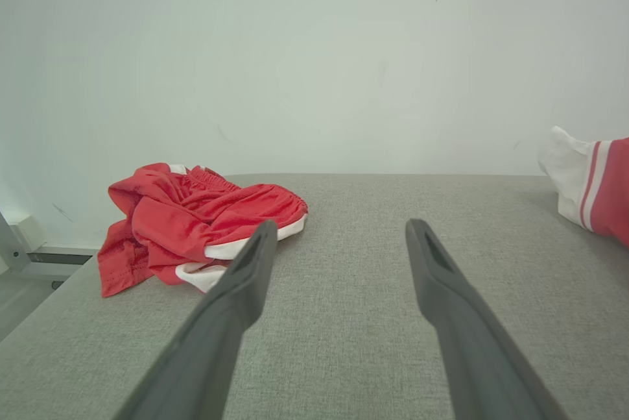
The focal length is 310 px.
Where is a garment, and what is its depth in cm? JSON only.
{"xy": [189, 225], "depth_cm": 29.0}
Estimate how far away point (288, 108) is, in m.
0.614
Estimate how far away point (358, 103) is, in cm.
60.1
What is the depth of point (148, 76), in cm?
60.1
